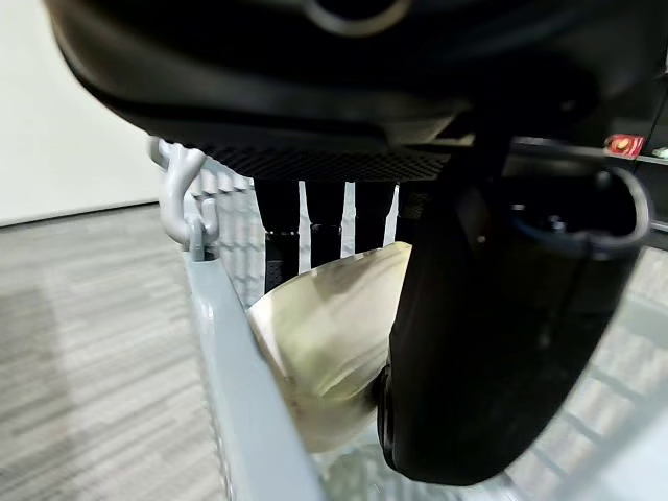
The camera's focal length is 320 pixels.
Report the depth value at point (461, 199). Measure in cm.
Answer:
Maybe 6.3 cm.
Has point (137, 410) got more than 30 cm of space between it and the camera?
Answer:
Yes
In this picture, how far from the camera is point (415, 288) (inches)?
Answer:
The depth is 2.8 in.
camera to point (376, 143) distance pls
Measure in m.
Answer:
0.063 m or so.
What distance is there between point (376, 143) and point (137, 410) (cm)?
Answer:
Straight line: 102.3 cm.
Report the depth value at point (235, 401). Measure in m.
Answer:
I'd say 0.080 m.
